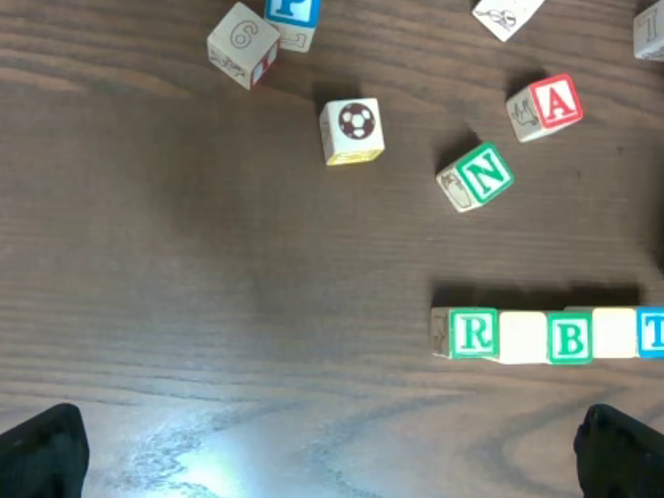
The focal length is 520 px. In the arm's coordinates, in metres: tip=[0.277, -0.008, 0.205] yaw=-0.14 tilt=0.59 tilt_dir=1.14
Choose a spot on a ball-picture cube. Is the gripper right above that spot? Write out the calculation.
Ball-picture cube: at (476, 178)
Spot straight below the gripper: (257, 348)
Error right in the image ~ 0.124 m
Error up in the image ~ 0.100 m
Image right, in the arm's axes = (cos(yaw), sin(yaw)) = (cos(-0.14), sin(-0.14)) = (0.990, -0.140)
Image up, in the arm's axes = (-sin(yaw), cos(yaw)) = (0.140, 0.990)
Move = error right * image right + error up * image up = 0.124 * (0.990, -0.140) + 0.100 * (0.140, 0.990) = (0.137, 0.082) m
Target = tip + move = (0.277, -0.008) + (0.137, 0.082) = (0.414, 0.074) m
Length of the move = sqrt(0.137**2 + 0.082**2) = 0.160 m
Lined up (within 0.02 m)? 0.160 >= 0.02, so no
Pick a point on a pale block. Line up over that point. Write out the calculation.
Pale block: at (349, 116)
Spot straight below the gripper: (257, 348)
Error right in the image ~ 0.048 m
Error up in the image ~ 0.132 m
Image right, in the arm's axes = (cos(yaw), sin(yaw)) = (cos(-0.14), sin(-0.14)) = (0.990, -0.140)
Image up, in the arm's axes = (-sin(yaw), cos(yaw)) = (0.140, 0.990)
Move = error right * image right + error up * image up = 0.048 * (0.990, -0.140) + 0.132 * (0.140, 0.990) = (0.066, 0.124) m
Target = tip + move = (0.277, -0.008) + (0.066, 0.124) = (0.343, 0.116) m
Length of the move = sqrt(0.066**2 + 0.124**2) = 0.140 m
Lined up to begin with (within 0.02 m)? 0.140 >= 0.02, so no
